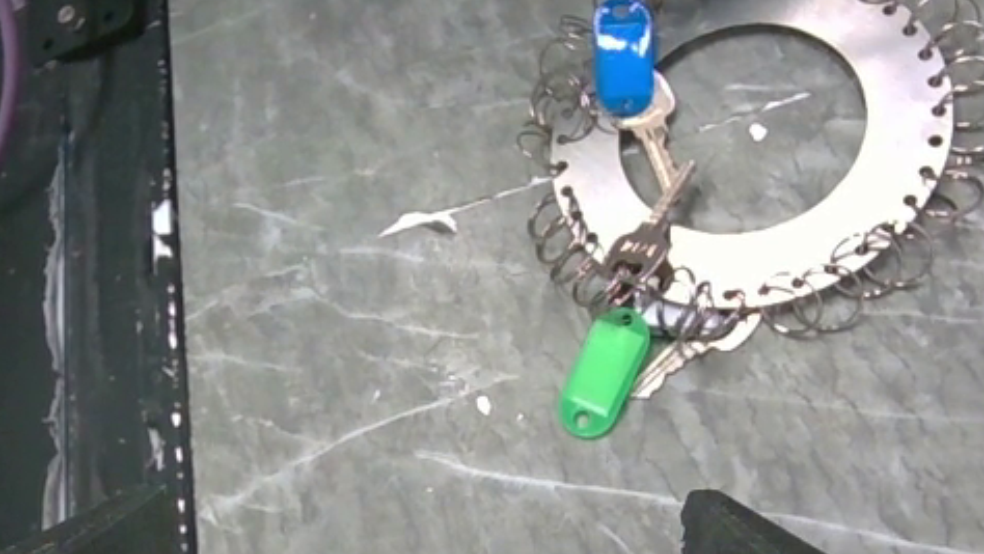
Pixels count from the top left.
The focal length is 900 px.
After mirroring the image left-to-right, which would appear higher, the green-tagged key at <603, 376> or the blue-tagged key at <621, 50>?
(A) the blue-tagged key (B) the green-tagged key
A
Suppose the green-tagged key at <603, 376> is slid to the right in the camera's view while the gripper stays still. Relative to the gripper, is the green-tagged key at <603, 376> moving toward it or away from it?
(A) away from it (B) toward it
A
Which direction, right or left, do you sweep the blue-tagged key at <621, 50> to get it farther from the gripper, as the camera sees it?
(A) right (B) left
A
